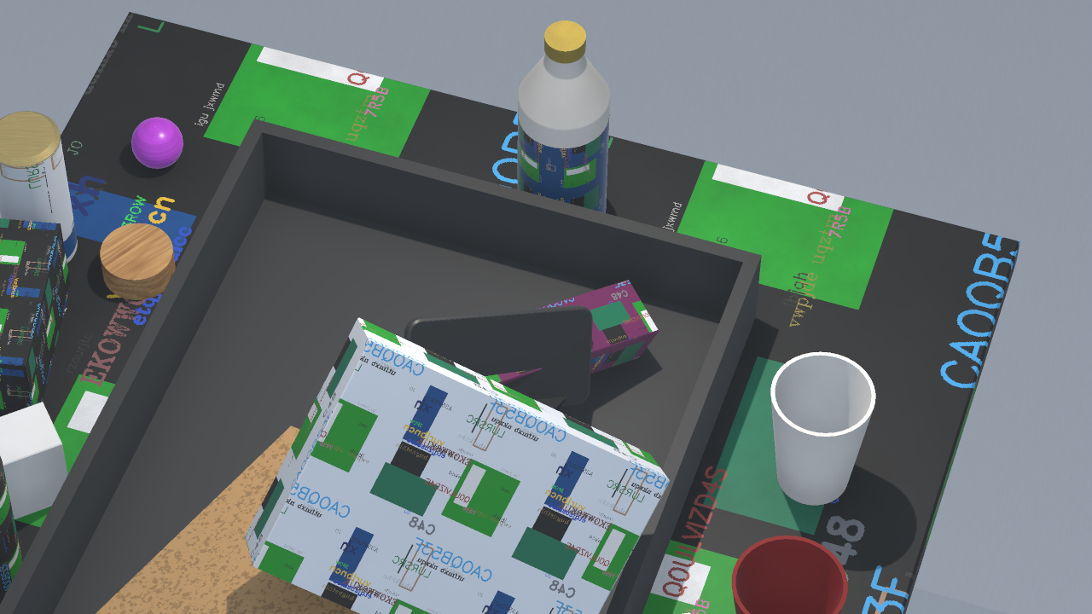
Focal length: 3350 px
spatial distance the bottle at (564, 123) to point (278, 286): 0.26 m
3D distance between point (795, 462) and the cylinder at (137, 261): 0.52 m
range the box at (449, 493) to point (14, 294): 0.42 m
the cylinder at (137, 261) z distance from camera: 2.51 m
